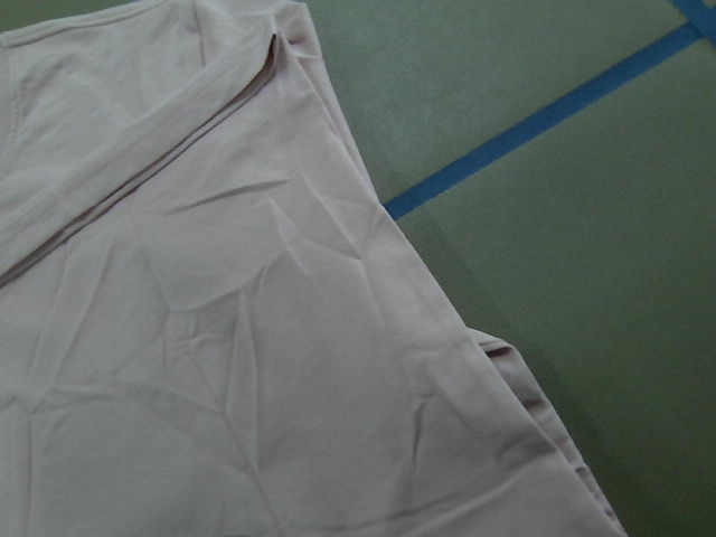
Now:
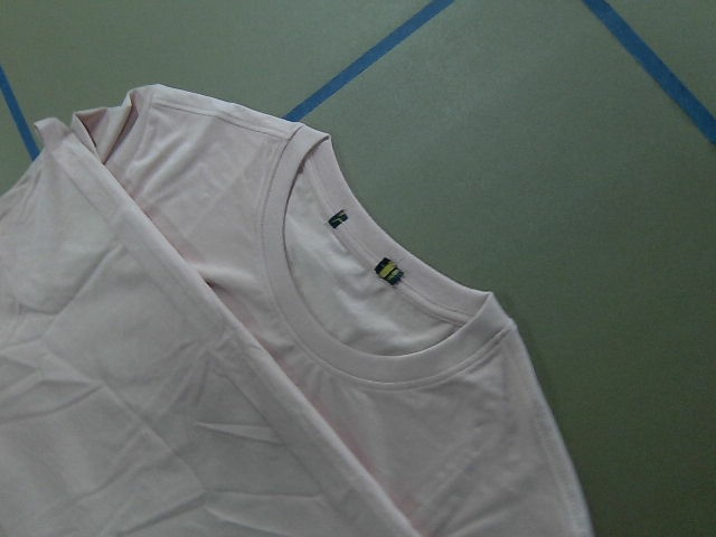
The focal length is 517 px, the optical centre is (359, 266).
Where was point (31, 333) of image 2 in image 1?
out of view
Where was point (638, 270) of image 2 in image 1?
out of view
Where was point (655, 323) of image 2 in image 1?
out of view
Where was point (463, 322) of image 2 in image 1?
out of view
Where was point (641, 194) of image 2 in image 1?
out of view
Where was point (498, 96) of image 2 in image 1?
[665, 260]
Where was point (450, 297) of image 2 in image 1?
out of view
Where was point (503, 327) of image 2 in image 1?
out of view
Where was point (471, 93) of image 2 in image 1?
[620, 249]
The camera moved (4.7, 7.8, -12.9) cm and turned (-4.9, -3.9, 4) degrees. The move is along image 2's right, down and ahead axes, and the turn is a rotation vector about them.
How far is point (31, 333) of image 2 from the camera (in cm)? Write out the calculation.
In image 1: out of view, so can't triangulate
Depth by eye ≈ 40.4 cm
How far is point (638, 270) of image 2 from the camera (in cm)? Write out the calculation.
In image 1: out of view, so can't triangulate
Depth by eye ≈ 28.9 cm
